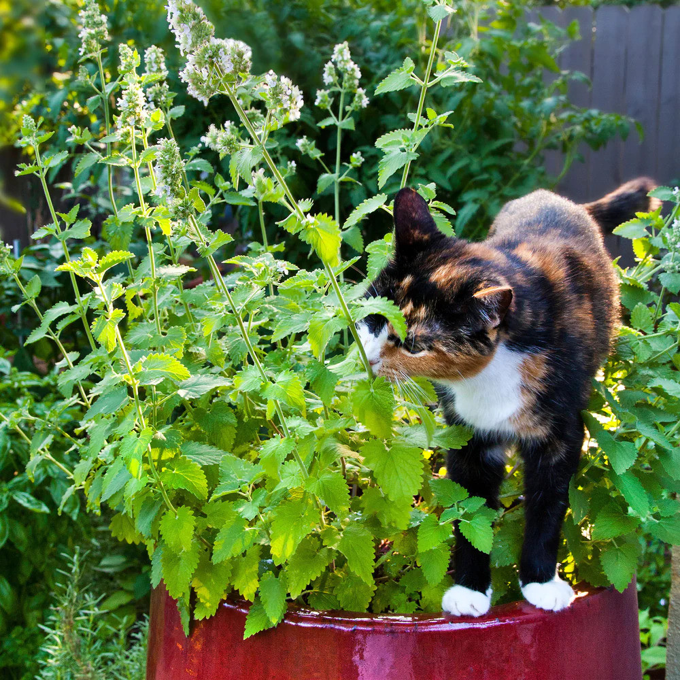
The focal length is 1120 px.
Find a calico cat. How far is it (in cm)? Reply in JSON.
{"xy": [507, 355], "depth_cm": 78.9}
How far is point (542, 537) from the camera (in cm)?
78.3
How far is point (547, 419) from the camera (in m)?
0.788
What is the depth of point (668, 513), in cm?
75.3
